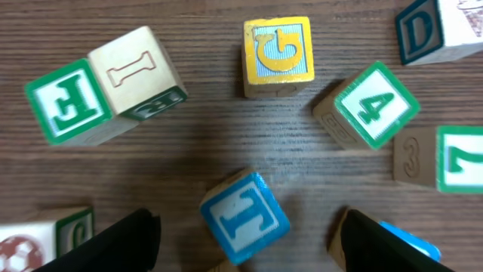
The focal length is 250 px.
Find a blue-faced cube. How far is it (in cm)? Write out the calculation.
Location: (247, 220)
Edge pixels: (214, 233), (274, 197)
Apparent size = √((274 - 214)² + (233 - 197)²) = 70 px
True size ≈ 3.0 cm
Distance from the camera = focal length × true size / apparent size = 250 × 3.0 / 70 = 10.7 cm
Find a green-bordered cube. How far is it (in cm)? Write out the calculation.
Location: (438, 151)
Edge pixels: (438, 127), (438, 190)
Apparent size = 190 - 127 = 63 px
True size ≈ 2.8 cm
Distance from the camera = focal length × true size / apparent size = 250 × 2.8 / 63 = 11.1 cm
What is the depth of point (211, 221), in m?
0.10
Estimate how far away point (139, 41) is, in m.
0.11
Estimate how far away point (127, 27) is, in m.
0.14
